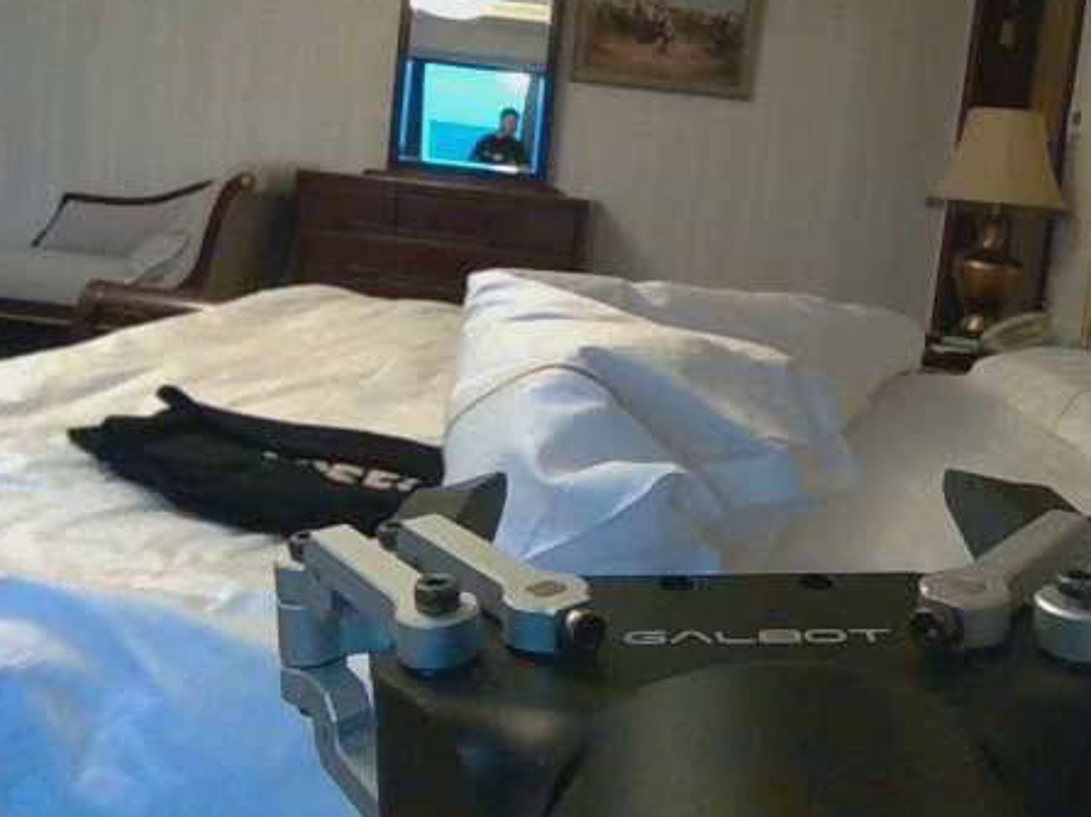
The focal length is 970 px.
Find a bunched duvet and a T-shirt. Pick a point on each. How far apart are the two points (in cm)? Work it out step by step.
Bunched duvet: pixel (626, 418), depth ≈ 78.4 cm
T-shirt: pixel (259, 459), depth ≈ 101.3 cm
Gap in the image plane ≈ 40.6 cm
Depth gap = 101.3 - 78.4 = 22.9 cm
Total distance = √(gap in the image plane² + depth gap²) = √(40.6² + 22.9²) = 46.6 cm
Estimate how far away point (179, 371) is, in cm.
141.5
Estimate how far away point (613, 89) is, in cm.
421.8
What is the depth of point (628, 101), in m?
4.223
